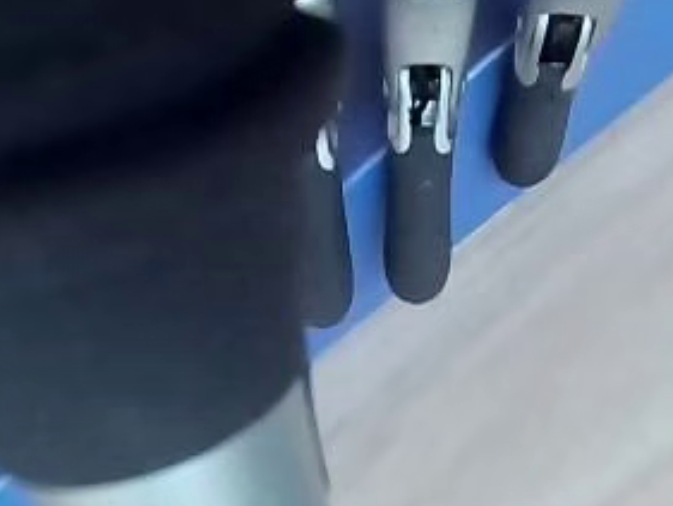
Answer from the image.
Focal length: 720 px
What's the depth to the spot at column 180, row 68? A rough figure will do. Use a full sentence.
The depth of the spot at column 180, row 68 is 4 centimetres.
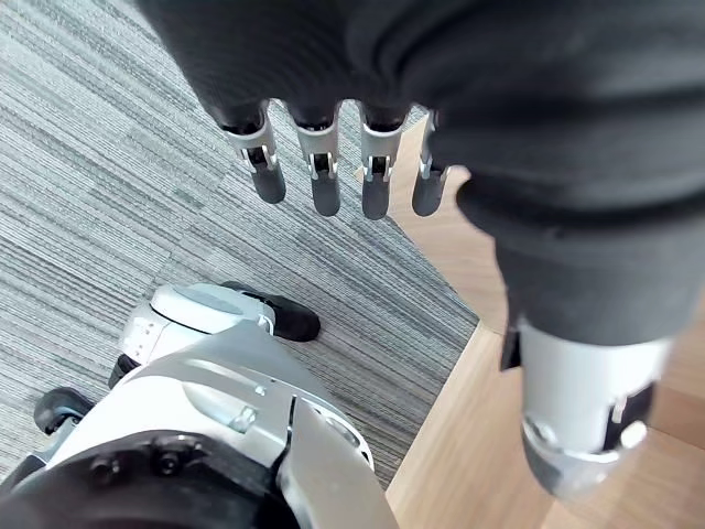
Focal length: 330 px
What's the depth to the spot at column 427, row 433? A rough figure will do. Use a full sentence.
The depth of the spot at column 427, row 433 is 71 centimetres.
